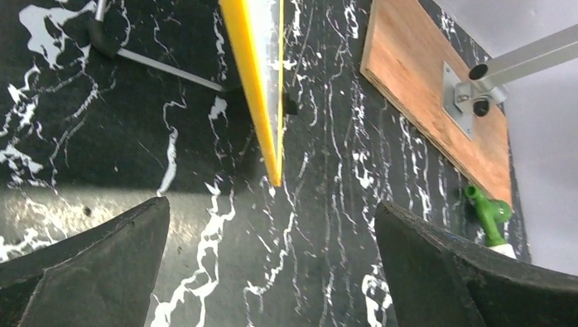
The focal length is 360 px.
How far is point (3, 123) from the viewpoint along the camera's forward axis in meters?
0.19

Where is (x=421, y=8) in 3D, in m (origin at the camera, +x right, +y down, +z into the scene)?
(0.212, -0.249, 0.581)

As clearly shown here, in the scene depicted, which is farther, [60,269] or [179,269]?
[179,269]

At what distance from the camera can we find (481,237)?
1.898 feet

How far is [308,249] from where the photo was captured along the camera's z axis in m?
0.32

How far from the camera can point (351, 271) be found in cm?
35.3

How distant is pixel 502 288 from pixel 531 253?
81.8cm

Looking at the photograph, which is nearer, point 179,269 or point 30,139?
point 30,139

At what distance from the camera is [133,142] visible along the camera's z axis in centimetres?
23.5

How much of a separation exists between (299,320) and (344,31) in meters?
0.33

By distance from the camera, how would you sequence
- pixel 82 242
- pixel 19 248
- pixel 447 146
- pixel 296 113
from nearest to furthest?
pixel 82 242 → pixel 19 248 → pixel 296 113 → pixel 447 146

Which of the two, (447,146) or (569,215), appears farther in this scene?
(569,215)

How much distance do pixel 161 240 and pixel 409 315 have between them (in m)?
0.09

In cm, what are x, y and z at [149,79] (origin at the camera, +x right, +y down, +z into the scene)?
(-10.0, -6.0, 25.2)

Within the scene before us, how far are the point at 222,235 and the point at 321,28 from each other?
266mm

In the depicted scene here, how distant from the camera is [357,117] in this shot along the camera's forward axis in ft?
1.37

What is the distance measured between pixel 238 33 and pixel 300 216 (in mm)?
244

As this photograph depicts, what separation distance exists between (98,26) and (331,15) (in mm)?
279

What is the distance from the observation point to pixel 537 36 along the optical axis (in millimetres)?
778

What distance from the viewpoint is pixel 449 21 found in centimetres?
69.3

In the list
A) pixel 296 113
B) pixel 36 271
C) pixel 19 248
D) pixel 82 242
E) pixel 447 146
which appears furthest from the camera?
pixel 447 146

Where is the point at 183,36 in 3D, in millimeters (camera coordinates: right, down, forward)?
(-83, -101, 279)

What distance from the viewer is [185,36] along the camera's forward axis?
0.28 meters
